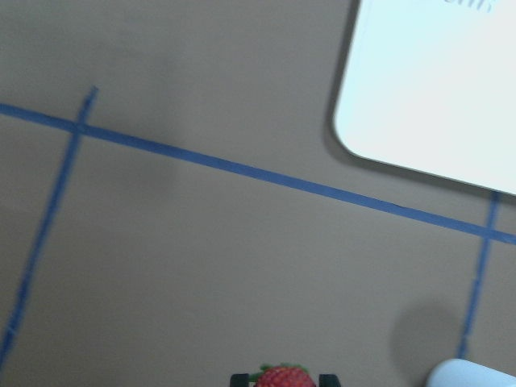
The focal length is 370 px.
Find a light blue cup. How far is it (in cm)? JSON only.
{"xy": [455, 372], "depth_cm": 33.2}
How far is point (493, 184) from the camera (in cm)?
36.9
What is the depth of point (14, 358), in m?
0.311
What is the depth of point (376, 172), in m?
0.357
